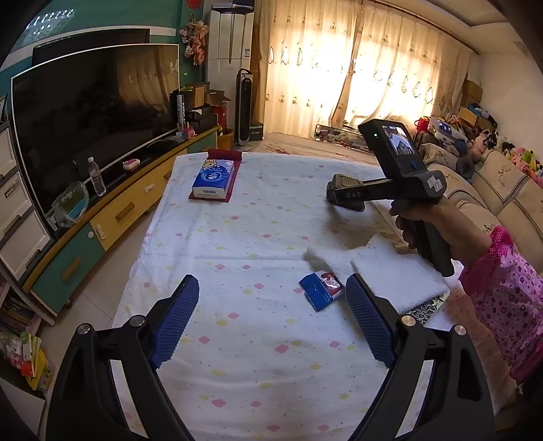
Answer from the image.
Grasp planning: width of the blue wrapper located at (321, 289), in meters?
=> Around 0.037 meters across.
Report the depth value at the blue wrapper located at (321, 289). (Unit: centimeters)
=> That's 19.9 centimeters.
